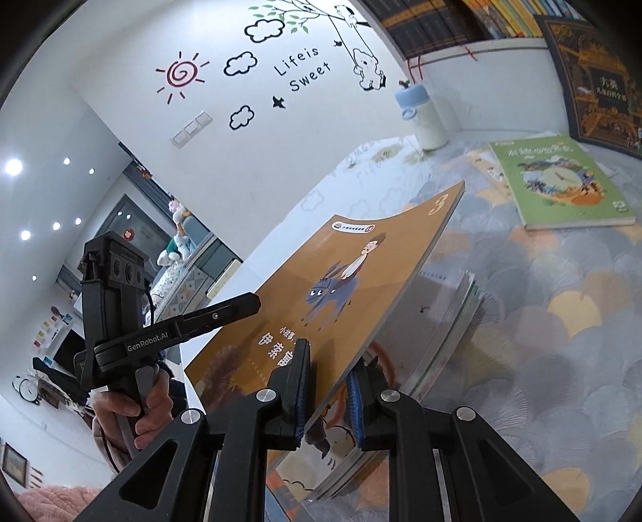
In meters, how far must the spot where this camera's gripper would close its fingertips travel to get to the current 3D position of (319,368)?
0.016

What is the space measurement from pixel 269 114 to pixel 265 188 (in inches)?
19.38

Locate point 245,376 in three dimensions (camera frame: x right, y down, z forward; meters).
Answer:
(-0.058, 0.068, 0.168)

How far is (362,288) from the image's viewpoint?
0.472 feet

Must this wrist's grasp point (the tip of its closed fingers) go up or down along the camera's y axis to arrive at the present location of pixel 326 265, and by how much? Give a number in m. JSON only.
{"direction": "up", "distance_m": 0.053}

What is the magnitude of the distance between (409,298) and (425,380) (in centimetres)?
6.9

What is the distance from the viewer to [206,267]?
4.886ft

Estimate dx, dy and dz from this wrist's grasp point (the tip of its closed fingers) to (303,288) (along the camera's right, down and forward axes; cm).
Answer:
(-1.8, -3.3, 7.6)

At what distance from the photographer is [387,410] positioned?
7.3cm

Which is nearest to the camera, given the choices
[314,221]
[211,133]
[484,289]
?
[484,289]

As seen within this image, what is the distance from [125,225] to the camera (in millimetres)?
3367

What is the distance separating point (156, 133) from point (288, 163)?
0.851 m

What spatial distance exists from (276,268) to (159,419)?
13.86 inches

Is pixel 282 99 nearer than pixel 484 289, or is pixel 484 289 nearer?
pixel 484 289

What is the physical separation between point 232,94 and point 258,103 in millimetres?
178

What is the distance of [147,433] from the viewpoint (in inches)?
5.90

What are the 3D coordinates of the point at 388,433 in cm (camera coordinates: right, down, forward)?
(2.1, 4.7, 6.6)

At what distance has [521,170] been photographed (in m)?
0.225

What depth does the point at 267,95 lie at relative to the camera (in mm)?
1191

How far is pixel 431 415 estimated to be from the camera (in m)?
0.069

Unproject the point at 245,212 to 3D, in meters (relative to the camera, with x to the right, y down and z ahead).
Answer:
(-0.467, -0.436, 1.391)

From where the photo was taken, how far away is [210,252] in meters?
1.479

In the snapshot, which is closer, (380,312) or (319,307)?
(380,312)

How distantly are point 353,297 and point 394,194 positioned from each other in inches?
12.38

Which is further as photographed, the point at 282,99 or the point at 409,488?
the point at 282,99

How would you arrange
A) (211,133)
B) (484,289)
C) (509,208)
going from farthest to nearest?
(211,133)
(509,208)
(484,289)

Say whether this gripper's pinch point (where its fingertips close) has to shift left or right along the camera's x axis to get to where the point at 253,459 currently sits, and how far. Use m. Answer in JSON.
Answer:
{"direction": "left", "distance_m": 0.020}
